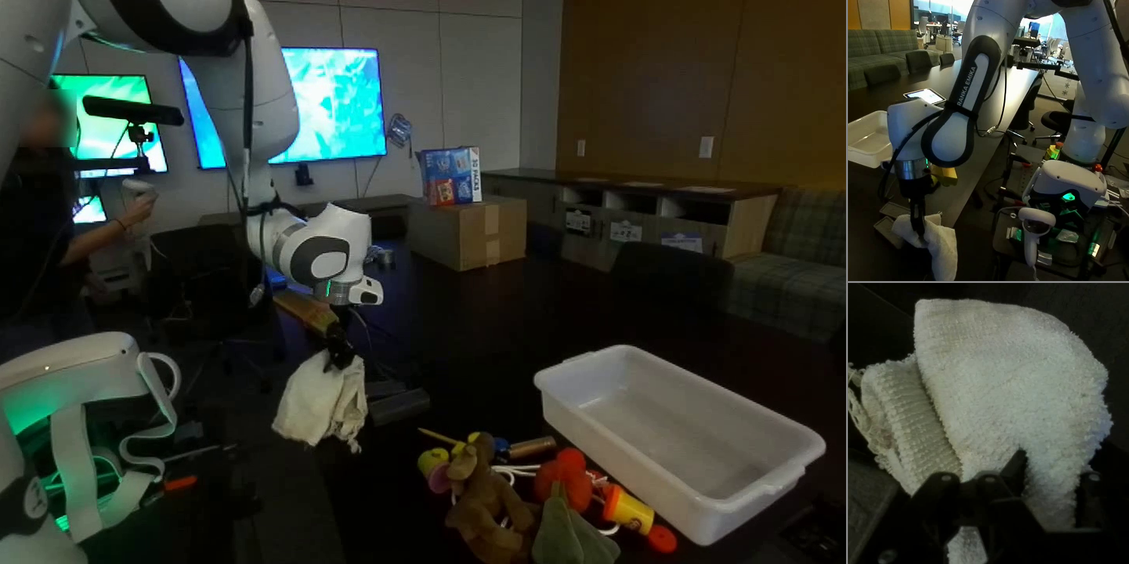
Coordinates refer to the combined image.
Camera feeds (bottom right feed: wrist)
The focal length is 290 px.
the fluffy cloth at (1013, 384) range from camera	156 mm
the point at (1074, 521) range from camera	131 mm
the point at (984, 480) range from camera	121 mm
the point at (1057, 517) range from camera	132 mm
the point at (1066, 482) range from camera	130 mm
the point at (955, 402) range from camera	164 mm
